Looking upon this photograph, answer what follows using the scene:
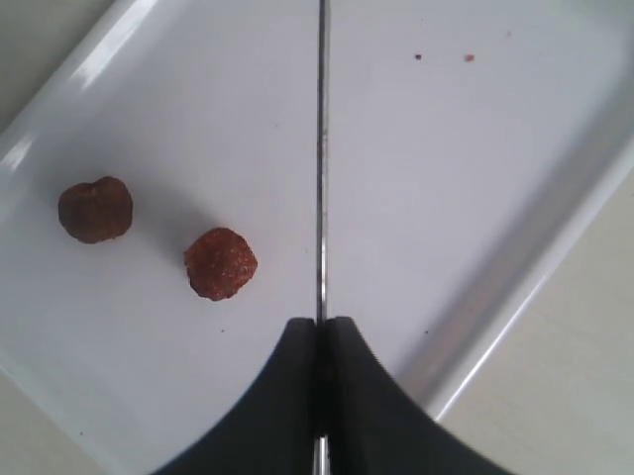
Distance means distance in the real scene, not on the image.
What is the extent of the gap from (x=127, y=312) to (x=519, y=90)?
0.563ft

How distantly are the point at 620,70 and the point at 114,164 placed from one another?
0.198m

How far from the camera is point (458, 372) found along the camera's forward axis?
6.70 inches

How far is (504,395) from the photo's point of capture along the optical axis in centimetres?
17.5

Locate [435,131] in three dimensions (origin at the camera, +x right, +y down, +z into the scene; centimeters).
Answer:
(4.6, -3.4, 18.8)

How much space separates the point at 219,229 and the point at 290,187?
0.033m

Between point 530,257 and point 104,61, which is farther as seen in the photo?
point 104,61

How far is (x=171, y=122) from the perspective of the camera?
0.643ft

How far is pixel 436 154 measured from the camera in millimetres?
186

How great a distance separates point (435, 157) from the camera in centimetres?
18.6

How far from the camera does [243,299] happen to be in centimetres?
18.5

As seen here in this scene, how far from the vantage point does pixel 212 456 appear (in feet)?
0.212

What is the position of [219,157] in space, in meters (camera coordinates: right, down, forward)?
(-0.038, -0.024, 0.193)

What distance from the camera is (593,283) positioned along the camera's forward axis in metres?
0.177

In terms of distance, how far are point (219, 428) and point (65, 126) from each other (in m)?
0.166

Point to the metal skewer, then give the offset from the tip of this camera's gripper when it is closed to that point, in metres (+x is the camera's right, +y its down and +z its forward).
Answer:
[322, 168], offset (0.001, -0.053, 0.067)

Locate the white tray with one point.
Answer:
(515,287)

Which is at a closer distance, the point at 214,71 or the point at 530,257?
the point at 530,257
